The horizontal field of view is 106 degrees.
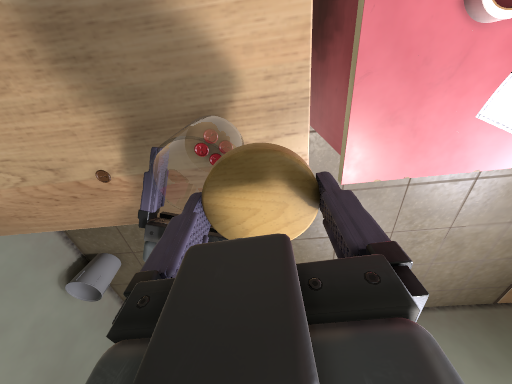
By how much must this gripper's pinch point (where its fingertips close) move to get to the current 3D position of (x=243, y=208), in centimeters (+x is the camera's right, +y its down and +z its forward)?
(-1.3, 0.9, -1.2)

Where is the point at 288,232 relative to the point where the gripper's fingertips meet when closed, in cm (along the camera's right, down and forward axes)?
(2.3, 2.9, 0.1)

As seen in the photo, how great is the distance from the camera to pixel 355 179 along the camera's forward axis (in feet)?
1.177

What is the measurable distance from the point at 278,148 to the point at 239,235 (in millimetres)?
79

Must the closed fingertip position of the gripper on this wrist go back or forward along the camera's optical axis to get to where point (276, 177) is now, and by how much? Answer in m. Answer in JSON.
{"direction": "back", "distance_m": 0.026}

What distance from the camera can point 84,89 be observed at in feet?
0.817

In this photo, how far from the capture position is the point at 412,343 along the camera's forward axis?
0.149 ft

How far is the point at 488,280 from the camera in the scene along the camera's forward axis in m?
1.701

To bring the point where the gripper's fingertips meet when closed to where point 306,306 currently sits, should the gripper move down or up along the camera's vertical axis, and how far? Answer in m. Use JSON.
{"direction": "down", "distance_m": 0.030}

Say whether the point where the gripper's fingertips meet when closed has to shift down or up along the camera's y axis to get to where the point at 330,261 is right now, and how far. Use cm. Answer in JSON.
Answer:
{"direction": "down", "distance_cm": 2.1}

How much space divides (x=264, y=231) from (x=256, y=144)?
0.071 m

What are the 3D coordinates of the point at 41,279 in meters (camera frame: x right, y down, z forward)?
(-1.417, 0.578, 1.276)

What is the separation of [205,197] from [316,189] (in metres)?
0.080

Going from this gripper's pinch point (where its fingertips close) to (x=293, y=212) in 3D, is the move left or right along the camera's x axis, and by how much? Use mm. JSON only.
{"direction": "right", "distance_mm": 25}

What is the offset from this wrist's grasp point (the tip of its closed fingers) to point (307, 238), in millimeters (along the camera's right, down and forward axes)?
(384, 346, 1296)

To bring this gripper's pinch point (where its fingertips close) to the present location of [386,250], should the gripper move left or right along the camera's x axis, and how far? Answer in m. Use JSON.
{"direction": "right", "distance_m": 0.049}

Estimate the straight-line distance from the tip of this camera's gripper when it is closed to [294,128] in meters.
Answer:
0.156

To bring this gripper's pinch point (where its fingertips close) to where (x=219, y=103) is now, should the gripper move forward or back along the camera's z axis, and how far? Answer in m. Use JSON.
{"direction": "forward", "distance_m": 0.098}

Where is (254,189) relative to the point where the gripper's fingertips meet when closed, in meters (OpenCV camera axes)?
(-0.005, -0.006, -0.021)

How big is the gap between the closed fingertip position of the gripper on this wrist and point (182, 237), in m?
0.069
